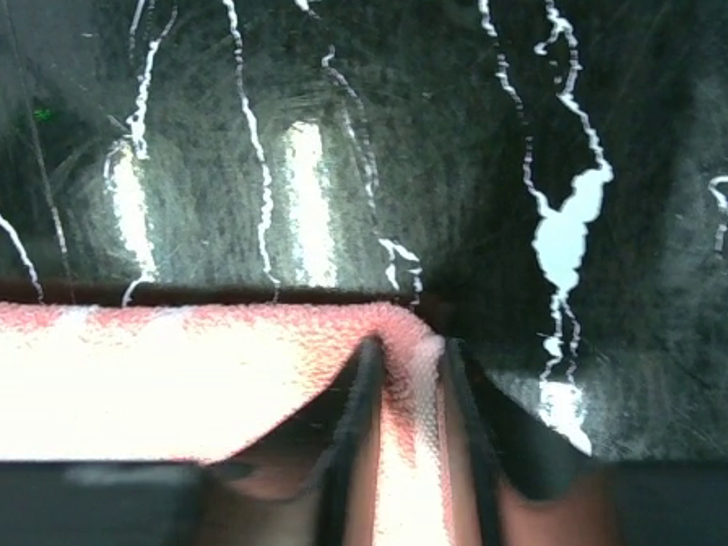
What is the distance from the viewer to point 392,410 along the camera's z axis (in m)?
0.150

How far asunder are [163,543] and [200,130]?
5.02 inches

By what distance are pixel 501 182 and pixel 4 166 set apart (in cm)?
12.3

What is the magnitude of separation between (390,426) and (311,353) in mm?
26

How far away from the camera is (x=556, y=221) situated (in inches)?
5.26

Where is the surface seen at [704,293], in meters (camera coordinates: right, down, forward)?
(0.073, 0.004, 0.130)

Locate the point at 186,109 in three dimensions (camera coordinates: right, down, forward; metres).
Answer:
(-0.040, -0.037, 0.147)

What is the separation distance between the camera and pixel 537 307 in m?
0.141

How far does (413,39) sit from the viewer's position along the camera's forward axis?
0.129m

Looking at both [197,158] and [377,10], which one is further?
[197,158]

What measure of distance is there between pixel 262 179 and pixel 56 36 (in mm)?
57

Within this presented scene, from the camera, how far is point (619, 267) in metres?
0.133

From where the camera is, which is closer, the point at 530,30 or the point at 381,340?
the point at 530,30

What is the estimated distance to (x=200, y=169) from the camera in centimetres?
15.2

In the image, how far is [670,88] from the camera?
0.119m

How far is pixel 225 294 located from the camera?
16.2 centimetres

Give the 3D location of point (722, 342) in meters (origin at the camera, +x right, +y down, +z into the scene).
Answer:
(0.079, 0.015, 0.133)

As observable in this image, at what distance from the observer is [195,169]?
152 millimetres

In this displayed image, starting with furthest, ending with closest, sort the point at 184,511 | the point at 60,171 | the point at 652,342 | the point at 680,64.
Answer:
the point at 60,171 > the point at 652,342 > the point at 680,64 > the point at 184,511

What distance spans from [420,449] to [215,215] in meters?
0.074

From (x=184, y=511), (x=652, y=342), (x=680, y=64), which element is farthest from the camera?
(x=652, y=342)

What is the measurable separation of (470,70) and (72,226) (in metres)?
0.107
